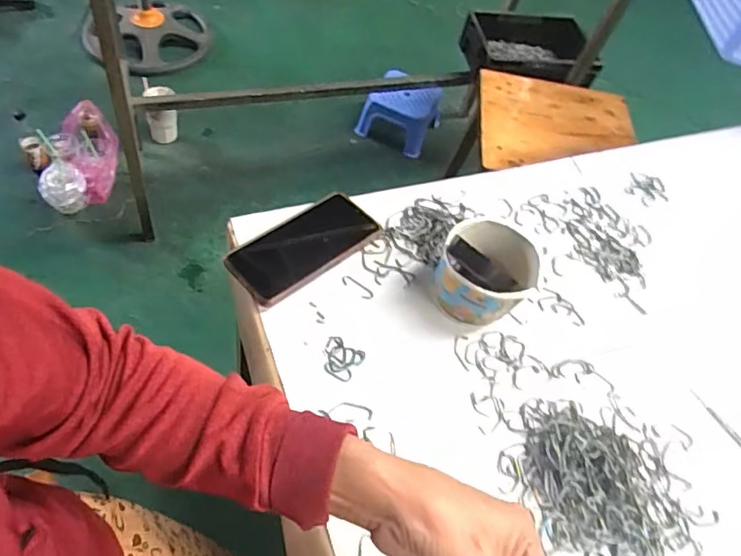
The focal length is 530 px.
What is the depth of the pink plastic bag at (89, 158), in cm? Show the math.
Edge pixels: (73, 107), (110, 195)
True size ≈ 28.3 cm
Apparent size = √((110 - 73)² + (195 - 107)²) = 95 px
Distance = focal length · true size / apparent size = 530 · 28.3 / 95 = 157.9 cm
